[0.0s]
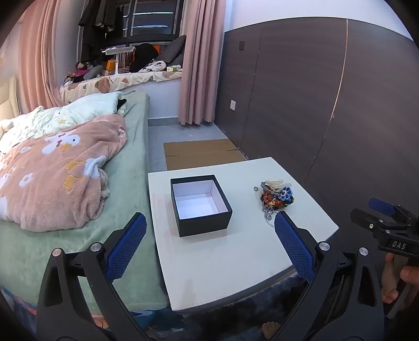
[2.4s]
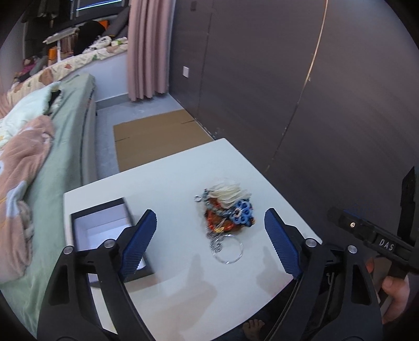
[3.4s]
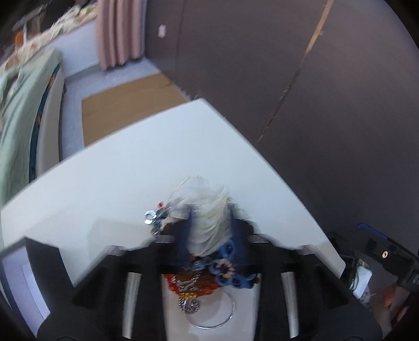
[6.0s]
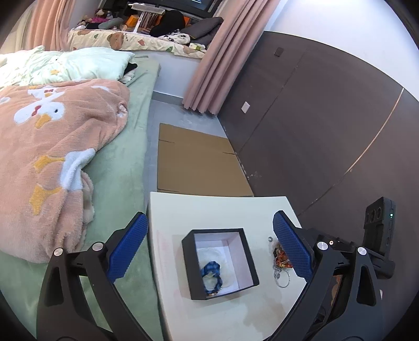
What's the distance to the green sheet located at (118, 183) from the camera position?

About 0.302 m from the camera.

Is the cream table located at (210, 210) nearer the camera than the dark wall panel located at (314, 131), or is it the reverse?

Going with the cream table.

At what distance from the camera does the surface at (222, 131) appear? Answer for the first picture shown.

1.845 m or so.

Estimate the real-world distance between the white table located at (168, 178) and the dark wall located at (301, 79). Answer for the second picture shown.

~0.601 m

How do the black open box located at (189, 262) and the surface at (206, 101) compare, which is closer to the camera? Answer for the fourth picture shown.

The black open box located at (189, 262) is nearer.

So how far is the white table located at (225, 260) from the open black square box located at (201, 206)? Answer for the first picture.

That's roughly 0.144 m.

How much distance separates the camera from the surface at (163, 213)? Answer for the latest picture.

I'd estimate 0.303 m.

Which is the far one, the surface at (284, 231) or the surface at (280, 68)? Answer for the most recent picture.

That's the surface at (280, 68).

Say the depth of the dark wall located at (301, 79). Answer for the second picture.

The dark wall located at (301, 79) sits about 0.484 m away.

